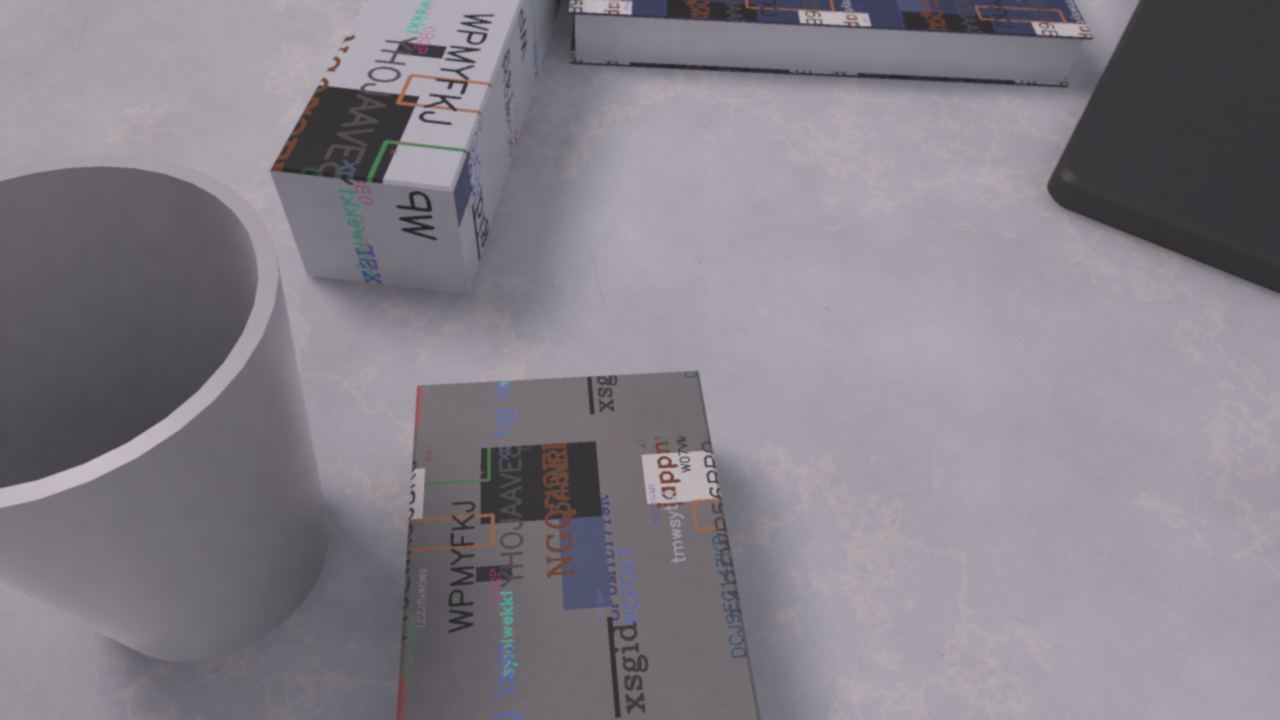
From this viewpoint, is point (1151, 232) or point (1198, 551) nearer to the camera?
point (1198, 551)

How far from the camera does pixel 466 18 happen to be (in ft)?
0.866

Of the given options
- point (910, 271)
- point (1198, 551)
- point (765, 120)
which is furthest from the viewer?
point (765, 120)

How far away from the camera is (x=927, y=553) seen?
0.207 metres

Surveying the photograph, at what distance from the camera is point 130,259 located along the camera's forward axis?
16.6 cm

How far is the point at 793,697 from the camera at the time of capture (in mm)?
185

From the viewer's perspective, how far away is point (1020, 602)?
0.659ft

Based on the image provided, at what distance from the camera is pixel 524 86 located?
0.955ft

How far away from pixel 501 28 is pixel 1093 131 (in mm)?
192

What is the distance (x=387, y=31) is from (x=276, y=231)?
67 millimetres

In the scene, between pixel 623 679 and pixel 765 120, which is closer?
pixel 623 679

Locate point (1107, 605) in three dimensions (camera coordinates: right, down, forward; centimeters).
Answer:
(10.6, 5.6, 20.2)

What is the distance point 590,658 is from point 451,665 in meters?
0.025

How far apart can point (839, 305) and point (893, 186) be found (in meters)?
0.058

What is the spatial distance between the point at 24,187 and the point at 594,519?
116 mm

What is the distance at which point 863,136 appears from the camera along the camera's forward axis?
0.990 ft

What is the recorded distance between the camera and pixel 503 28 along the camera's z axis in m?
0.262

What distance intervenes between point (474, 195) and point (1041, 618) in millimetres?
174

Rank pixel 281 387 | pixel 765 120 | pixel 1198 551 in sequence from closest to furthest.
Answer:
pixel 281 387
pixel 1198 551
pixel 765 120

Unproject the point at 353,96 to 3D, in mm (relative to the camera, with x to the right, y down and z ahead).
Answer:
(-77, -71, 238)

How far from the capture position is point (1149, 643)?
7.74 inches

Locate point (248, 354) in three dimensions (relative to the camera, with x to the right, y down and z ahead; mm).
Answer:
(-57, -1, 130)

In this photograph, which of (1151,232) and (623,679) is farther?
(1151,232)
